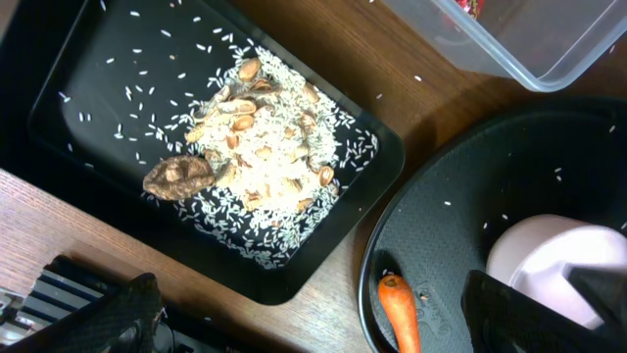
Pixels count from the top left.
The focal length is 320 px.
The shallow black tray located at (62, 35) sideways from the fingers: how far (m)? Left: 0.183 m
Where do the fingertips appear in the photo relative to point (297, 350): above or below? Above
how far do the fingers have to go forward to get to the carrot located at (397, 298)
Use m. 0.158 m
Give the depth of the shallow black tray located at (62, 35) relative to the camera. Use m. 0.228 m
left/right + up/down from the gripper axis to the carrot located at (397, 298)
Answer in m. Right: 0.082 m, down: 0.173 m
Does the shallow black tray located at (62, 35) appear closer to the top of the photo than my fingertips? Yes
